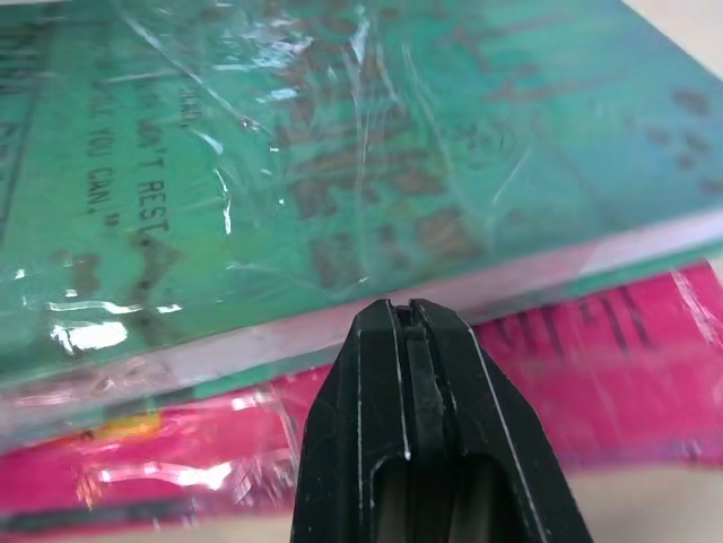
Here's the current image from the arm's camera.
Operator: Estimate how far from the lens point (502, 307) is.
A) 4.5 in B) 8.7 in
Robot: A) 4.5 in
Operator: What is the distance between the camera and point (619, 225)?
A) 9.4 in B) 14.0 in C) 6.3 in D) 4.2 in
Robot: D) 4.2 in
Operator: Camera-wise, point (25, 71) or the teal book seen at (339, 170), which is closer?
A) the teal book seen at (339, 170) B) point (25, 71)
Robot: A) the teal book seen at (339, 170)
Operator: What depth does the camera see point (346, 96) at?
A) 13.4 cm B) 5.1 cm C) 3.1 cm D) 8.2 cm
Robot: A) 13.4 cm
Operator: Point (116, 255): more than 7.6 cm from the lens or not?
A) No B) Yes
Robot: B) Yes
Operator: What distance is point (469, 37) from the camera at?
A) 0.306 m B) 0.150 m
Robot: B) 0.150 m
